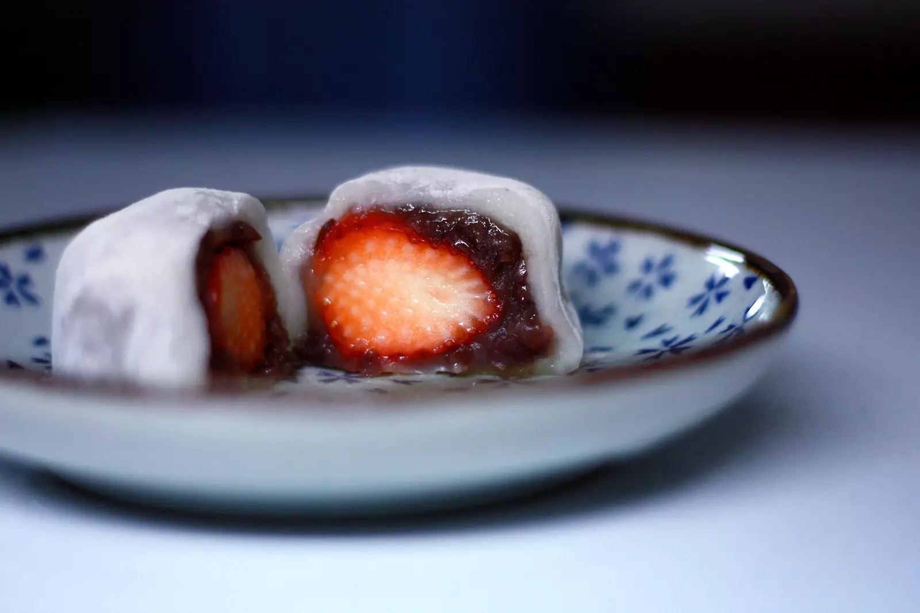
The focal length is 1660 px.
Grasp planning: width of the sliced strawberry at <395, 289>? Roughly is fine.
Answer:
2 cm
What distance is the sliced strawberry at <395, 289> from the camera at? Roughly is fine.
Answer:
27 cm
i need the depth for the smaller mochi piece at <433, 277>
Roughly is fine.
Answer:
27 cm
